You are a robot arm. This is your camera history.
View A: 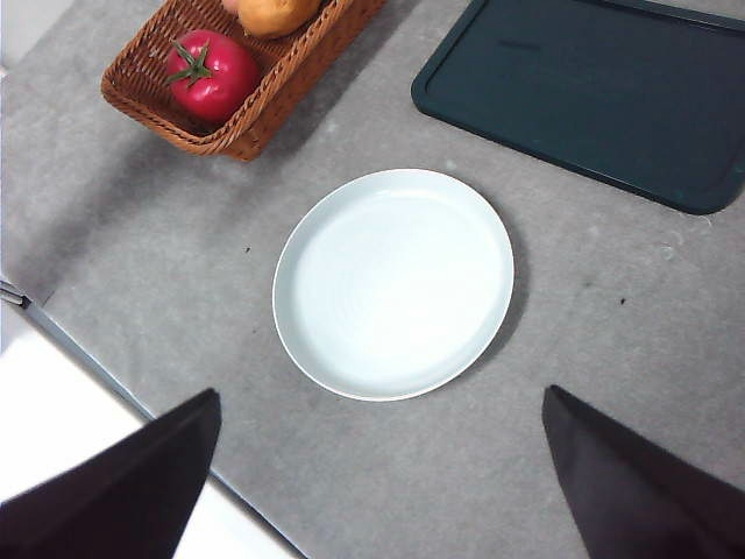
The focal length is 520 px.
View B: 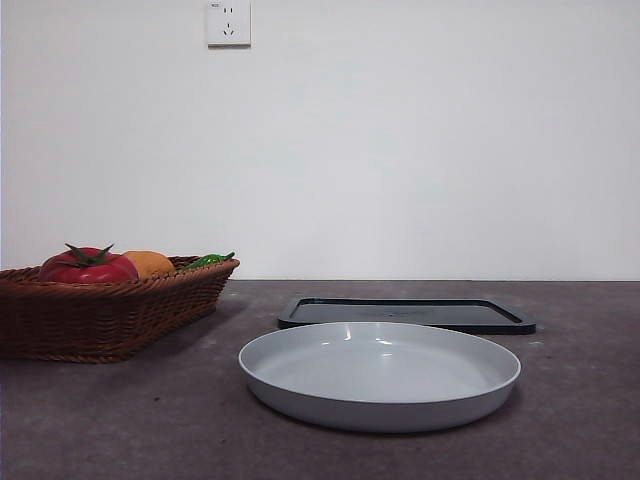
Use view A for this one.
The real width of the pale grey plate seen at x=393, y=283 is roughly 18.7 cm.
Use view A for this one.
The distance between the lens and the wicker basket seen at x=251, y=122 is 44.1 cm.
